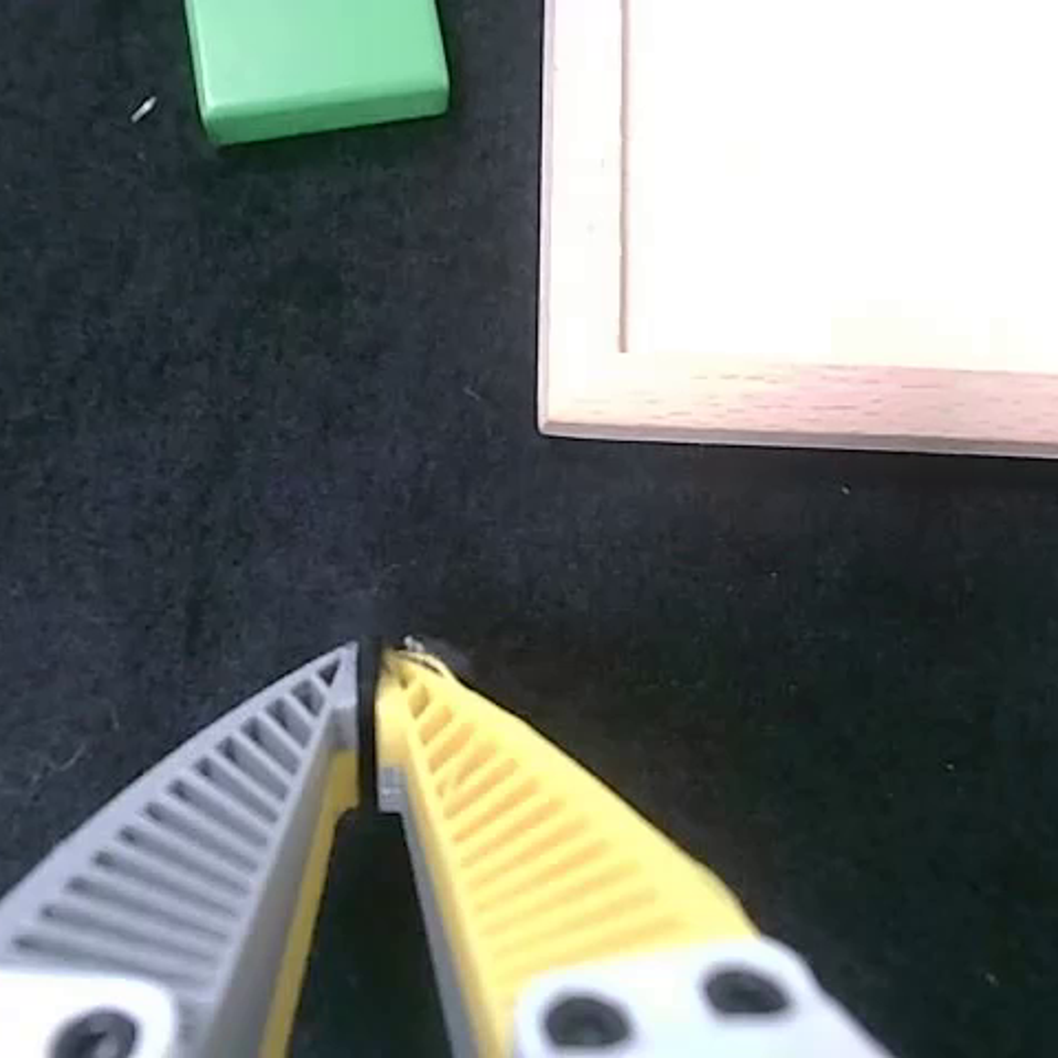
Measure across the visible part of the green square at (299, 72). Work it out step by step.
Real size: about 3.5 cm
Opposite edges: (192, 72), (448, 72)
Apparent size = 448 - 192 = 256 px
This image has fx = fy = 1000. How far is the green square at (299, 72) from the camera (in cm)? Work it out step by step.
Distance from the camera = focal length * real size / apparent size = 1000 * 3.5 / 256 = 13.7 cm
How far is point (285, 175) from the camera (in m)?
0.145
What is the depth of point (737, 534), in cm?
14.1
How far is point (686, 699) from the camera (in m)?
0.139
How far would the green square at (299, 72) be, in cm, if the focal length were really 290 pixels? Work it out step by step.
Distance from the camera = focal length * real size / apparent size = 290 * 3.5 / 256 = 4.0 cm
